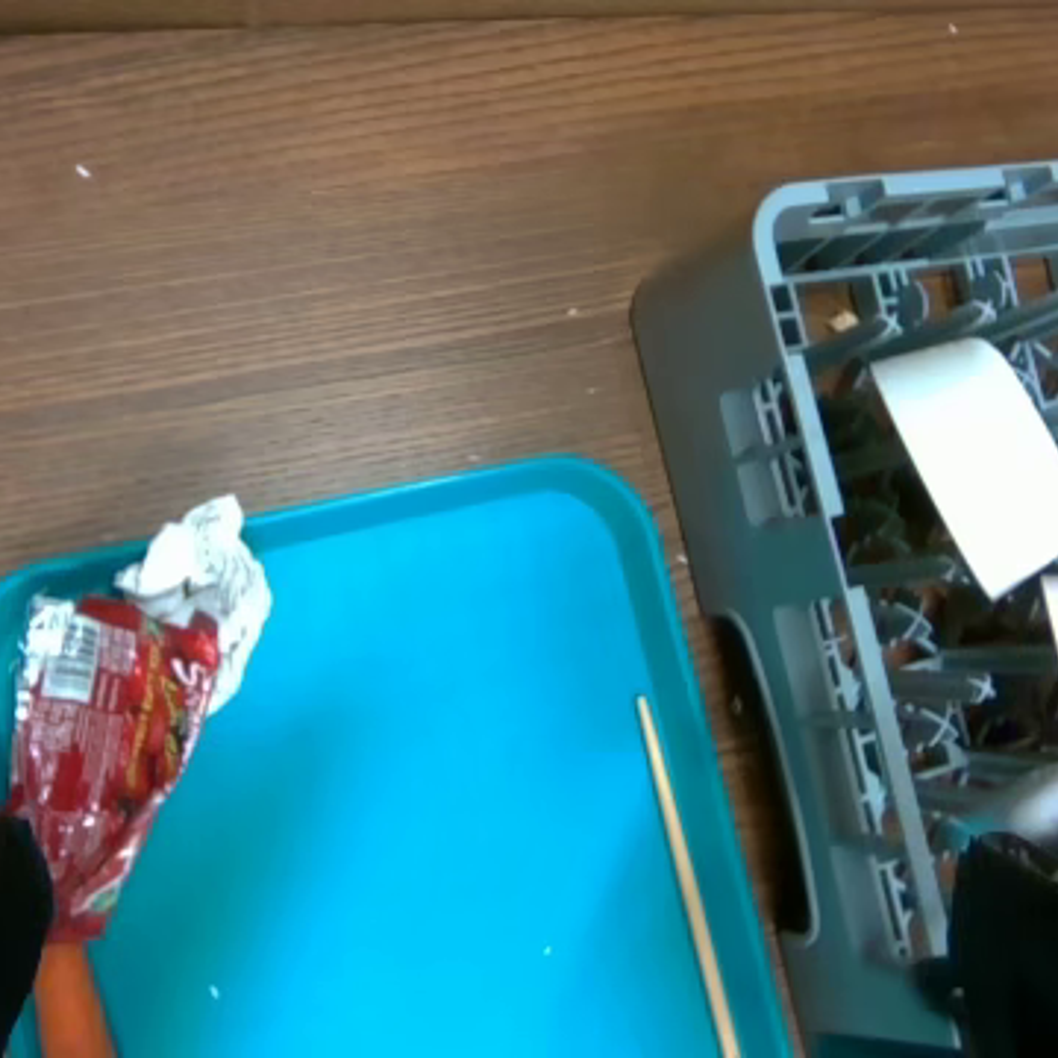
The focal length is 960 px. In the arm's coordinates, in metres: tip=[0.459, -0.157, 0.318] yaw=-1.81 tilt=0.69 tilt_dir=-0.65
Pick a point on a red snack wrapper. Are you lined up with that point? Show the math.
Red snack wrapper: at (119, 674)
Where the gripper would land if lowered vertically: (259, 730)
Gap right in the picture ≈ -0.055 m
Gap up in the picture ≈ 0.022 m
Picture right, in the arm's axes = (cos(yaw), sin(yaw)) = (cos(-1.81), sin(-1.81)) = (-0.237, -0.972)
Picture up, in the arm's axes = (-sin(yaw), cos(yaw)) = (0.972, -0.237)
Move = gap right × picture right + gap up × picture up = -0.055 × (-0.237, -0.972) + 0.022 × (0.972, -0.237) = (0.034, 0.048) m
Goal = tip + move = (0.459, -0.157) + (0.034, 0.048) = (0.493, -0.109) m
Length of the move = √(0.034² + 0.048²) = 0.059 m
Lined up (within 0.02 m)? 0.059 ≥ 0.02, so no
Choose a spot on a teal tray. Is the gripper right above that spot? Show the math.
Teal tray: at (404, 897)
Where the gripper would land if lowered vertically: (259, 730)
Gap right in the picture ≈ 0.062 m
Gap up in the picture ≈ -0.070 m
Picture right, in the arm's axes = (cos(yaw), sin(yaw)) = (cos(-1.81), sin(-1.81)) = (-0.237, -0.972)
Picture up, in the arm's axes = (-sin(yaw), cos(yaw)) = (0.972, -0.237)
Move = gap right × picture right + gap up × picture up = 0.062 × (-0.237, -0.972) + (-0.070) × (0.972, -0.237) = (-0.083, -0.044) m
Goal = tip + move = (0.459, -0.157) + (-0.083, -0.044) = (0.376, -0.201) m
Length of the move = √((-0.083)² + (-0.044)²) = 0.094 m
Lined up (within 0.02 m)? 0.094 ≥ 0.02, so no
